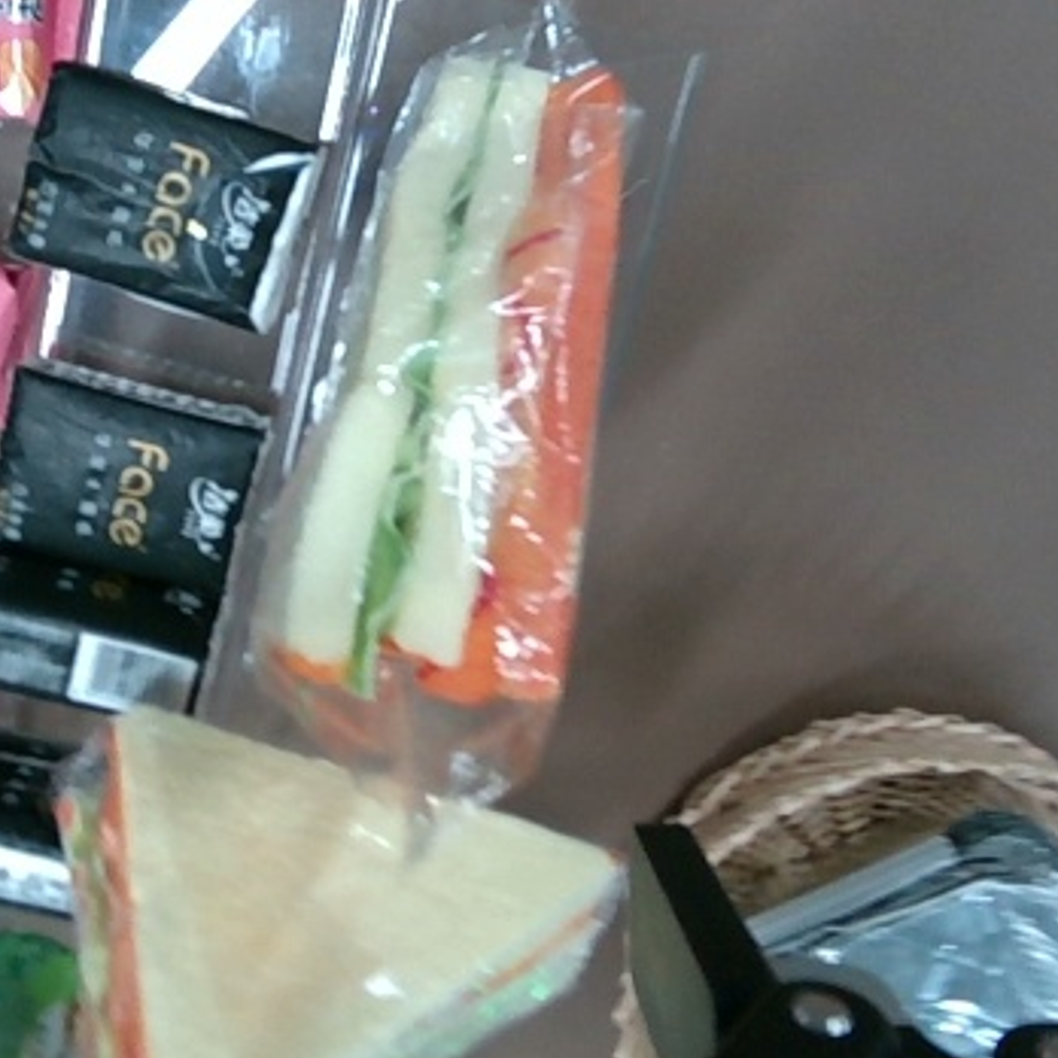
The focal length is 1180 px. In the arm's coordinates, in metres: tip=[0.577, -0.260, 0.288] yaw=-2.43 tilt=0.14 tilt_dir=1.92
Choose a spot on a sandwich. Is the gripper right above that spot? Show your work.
Sandwich: pixel (305, 953)
Going straight down, the gripper lands at: (331, 701)
Error right in the image ≈ -0.012 m
Error up in the image ≈ -0.082 m
Image right, in the arm's axes = (cos(yaw), sin(yaw)) = (cos(-2.43), sin(-2.43)) = (-0.757, -0.653)
Image up, in the arm's axes = (-sin(yaw), cos(yaw)) = (0.653, -0.757)
Move = error right × image right + error up × image up = -0.012 × (-0.757, -0.653) + (-0.082) × (0.653, -0.757) = (-0.044, 0.070) m
Goal = tip + move = (0.577, -0.260) + (-0.044, 0.070) = (0.533, -0.190) m
Length of the move = √((-0.044)² + 0.070²) = 0.083 m
Lined up (within 0.02 m)? 0.083 ≥ 0.02, so no
